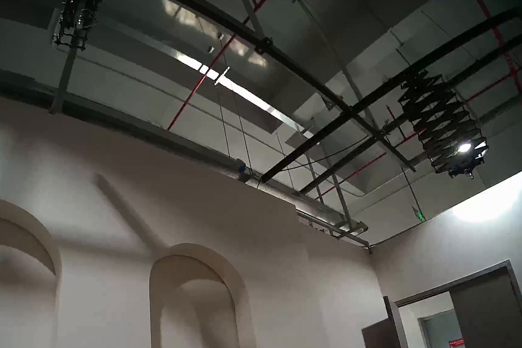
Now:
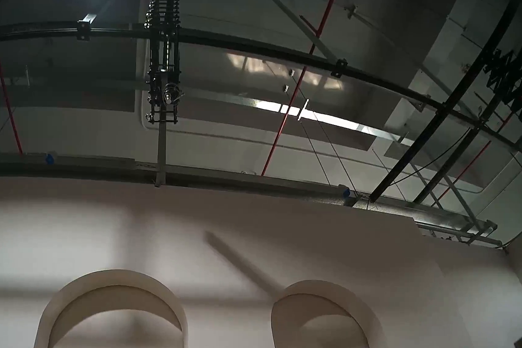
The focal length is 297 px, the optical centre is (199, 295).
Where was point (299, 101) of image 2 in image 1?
[220, 66]
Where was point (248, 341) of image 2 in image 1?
[124, 294]
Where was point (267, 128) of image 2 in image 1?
[183, 83]
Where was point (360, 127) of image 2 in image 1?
[270, 109]
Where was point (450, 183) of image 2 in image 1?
[336, 182]
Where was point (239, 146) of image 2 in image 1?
[151, 93]
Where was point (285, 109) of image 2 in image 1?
[204, 70]
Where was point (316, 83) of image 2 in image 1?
[241, 54]
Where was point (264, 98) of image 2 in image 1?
[186, 52]
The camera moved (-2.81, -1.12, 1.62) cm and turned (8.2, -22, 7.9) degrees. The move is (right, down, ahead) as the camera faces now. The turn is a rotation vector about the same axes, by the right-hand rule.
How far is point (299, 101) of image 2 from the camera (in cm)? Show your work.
Same point in image 1: (220, 66)
Lens distortion: too large to triangulate
Depth by eye ≈ 368.8 cm
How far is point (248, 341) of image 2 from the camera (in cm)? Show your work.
Same point in image 1: (124, 294)
Lens distortion: small
Corrected for the turn = (124, 294) rotated by (-8.2, 22, -7.9) degrees = (243, 339)
Disparity in x = 243 − 248 = -5 px, too small to triangulate
Depth by eye ≈ 166.6 cm
